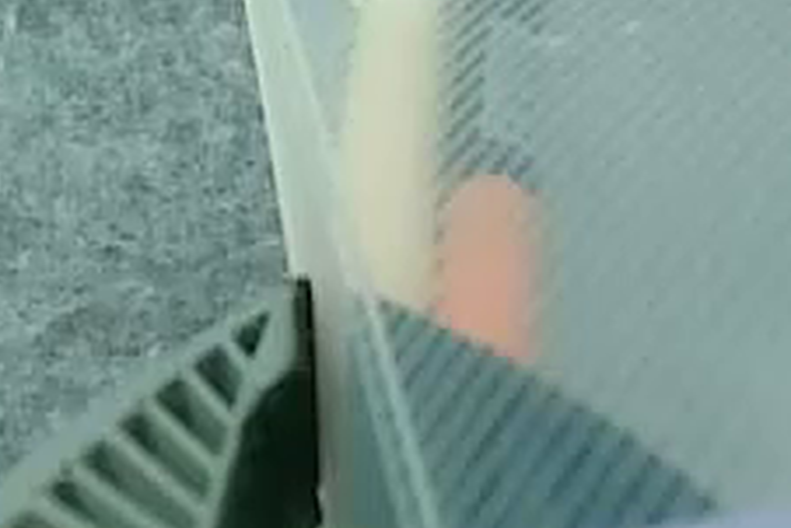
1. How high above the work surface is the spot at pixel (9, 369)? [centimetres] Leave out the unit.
0.0
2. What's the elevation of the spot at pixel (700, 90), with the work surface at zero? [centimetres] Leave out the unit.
5.7
